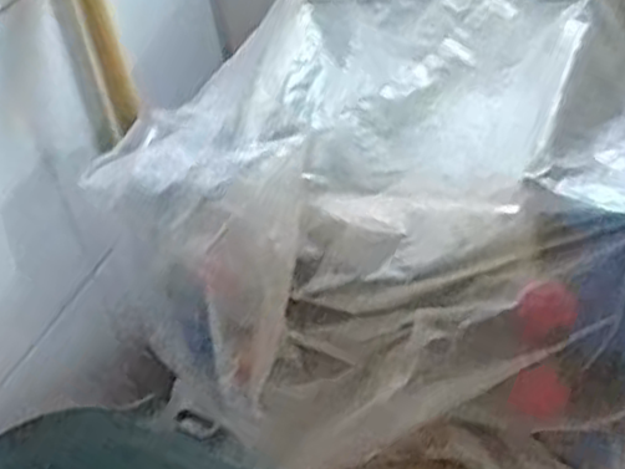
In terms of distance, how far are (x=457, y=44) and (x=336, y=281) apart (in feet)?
0.631

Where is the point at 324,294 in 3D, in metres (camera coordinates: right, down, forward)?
(0.008, 0.038, 0.568)

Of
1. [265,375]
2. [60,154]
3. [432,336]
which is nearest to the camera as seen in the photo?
[432,336]

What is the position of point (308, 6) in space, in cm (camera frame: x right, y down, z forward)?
(-0.1, -16.6, 66.8)

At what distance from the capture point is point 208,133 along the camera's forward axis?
622mm

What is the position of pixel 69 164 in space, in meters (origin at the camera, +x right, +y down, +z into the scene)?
(-0.206, -0.059, 0.802)

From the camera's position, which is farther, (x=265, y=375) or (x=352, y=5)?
(x=352, y=5)

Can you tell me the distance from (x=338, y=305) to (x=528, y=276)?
126 millimetres

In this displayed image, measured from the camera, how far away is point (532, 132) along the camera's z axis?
0.552m

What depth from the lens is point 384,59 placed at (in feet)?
2.064

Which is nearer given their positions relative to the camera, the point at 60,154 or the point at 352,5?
the point at 352,5

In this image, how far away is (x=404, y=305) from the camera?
1.815 feet

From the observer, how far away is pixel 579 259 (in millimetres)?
502

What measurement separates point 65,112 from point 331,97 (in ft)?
0.953

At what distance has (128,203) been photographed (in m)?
0.598

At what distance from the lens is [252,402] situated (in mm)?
583

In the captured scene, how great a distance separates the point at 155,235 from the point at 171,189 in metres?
0.032

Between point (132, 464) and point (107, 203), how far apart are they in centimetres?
17.6

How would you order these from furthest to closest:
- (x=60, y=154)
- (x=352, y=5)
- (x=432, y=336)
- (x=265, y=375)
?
(x=60, y=154) > (x=352, y=5) > (x=265, y=375) > (x=432, y=336)

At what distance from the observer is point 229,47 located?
1.041 m

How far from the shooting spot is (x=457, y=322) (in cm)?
52.5

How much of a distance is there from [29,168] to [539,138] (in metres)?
0.434

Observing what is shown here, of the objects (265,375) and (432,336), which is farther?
(265,375)
